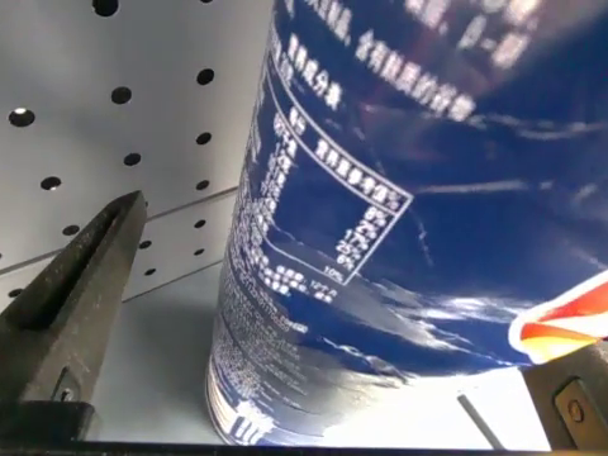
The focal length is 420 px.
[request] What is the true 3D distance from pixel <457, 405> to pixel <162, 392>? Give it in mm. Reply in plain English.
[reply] Straight-line distance, pixel <457, 405> to pixel <162, 392>: 135 millimeters.
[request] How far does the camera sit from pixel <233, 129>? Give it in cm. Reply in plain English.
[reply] In camera coordinates, pixel <233, 129> has a depth of 14.3 centimeters.
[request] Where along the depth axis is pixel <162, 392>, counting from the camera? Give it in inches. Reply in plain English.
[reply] In this image, the depth of pixel <162, 392> is roughly 6.8 inches.
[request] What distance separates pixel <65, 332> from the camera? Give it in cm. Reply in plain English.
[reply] The z-distance from the camera to pixel <65, 332> is 7.5 centimeters.
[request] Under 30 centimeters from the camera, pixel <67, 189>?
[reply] yes
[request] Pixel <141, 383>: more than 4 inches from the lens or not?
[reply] yes
